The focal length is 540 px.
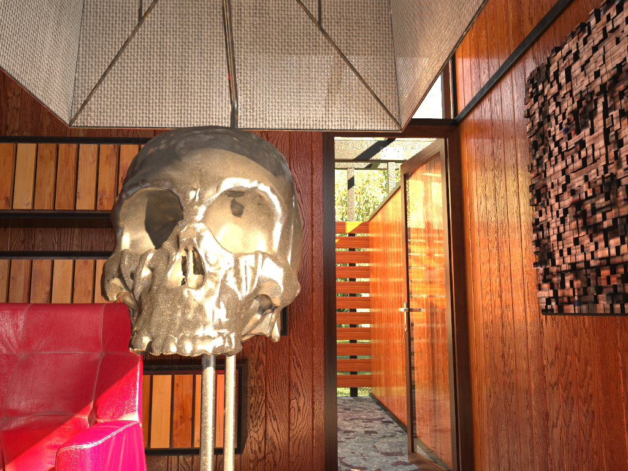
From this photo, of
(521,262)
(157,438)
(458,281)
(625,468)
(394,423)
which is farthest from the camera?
(394,423)

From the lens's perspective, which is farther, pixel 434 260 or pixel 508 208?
pixel 434 260

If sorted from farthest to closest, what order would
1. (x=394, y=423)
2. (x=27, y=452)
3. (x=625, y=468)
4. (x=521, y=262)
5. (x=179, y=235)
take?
(x=394, y=423), (x=521, y=262), (x=27, y=452), (x=625, y=468), (x=179, y=235)

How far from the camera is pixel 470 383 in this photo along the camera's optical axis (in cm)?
278

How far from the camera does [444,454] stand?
2.94 meters

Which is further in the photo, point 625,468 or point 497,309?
point 497,309

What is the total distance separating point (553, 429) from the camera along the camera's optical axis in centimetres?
192

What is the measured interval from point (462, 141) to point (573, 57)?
1.26m

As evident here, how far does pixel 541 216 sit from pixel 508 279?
0.49 metres

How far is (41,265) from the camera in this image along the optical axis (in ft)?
8.04

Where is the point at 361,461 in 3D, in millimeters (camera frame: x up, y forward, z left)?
(-1406, 3384, -296)

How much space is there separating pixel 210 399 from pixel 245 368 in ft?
7.41

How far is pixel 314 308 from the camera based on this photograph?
2.80 m

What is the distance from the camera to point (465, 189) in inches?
113

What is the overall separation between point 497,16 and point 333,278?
146 cm

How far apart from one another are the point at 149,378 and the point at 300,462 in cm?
87

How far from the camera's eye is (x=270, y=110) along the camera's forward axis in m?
0.52

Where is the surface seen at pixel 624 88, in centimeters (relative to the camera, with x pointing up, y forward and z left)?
(38, 142, -81)

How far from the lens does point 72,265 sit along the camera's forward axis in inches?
97.1

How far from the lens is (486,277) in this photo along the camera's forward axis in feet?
8.41

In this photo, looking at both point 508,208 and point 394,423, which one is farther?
point 394,423

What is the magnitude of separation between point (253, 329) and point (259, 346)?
2500 mm

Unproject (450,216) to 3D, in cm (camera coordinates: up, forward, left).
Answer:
(10, 292, -73)
